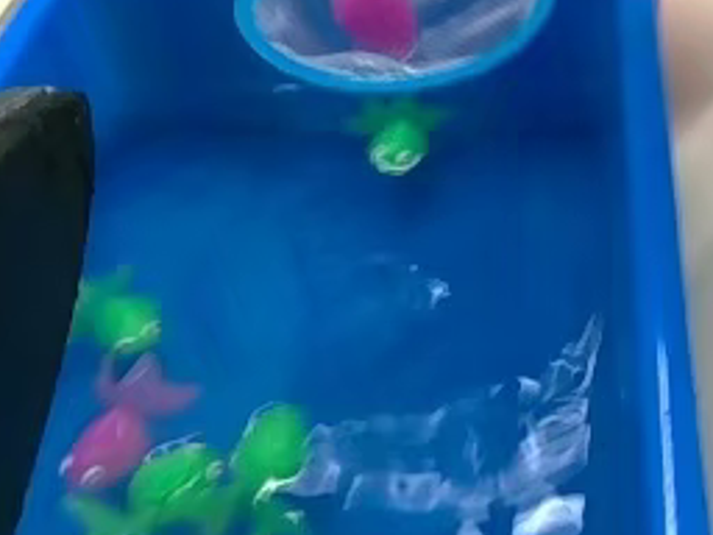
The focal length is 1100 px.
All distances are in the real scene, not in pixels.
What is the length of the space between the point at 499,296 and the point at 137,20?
0.154m

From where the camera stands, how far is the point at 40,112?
83mm

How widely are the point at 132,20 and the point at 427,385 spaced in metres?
0.162

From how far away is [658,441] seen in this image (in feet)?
0.707

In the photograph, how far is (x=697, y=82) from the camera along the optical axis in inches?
15.61

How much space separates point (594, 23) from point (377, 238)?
93mm

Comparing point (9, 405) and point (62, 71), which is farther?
point (62, 71)

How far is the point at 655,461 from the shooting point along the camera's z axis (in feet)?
0.699

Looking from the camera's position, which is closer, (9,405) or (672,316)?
(9,405)

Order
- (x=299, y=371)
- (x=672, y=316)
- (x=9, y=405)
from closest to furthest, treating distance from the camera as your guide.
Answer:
1. (x=9, y=405)
2. (x=672, y=316)
3. (x=299, y=371)

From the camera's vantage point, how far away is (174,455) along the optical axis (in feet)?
0.918

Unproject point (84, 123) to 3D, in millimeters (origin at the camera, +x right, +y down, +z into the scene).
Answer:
(-24, -13, 97)

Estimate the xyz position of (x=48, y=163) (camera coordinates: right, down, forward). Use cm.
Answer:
(-2.4, -0.8, 8.5)

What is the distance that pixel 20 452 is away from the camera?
0.080 metres

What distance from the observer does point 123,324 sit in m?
0.313

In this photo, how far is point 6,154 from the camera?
0.075 meters

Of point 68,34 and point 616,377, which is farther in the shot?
point 68,34

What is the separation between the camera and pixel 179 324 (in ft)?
1.056

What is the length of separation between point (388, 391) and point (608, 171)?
99mm

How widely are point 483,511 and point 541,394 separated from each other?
37 millimetres

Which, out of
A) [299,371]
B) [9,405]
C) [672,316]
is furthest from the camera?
[299,371]

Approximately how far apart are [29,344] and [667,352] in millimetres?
170

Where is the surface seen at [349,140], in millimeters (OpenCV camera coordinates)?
(-3, -44, 377)
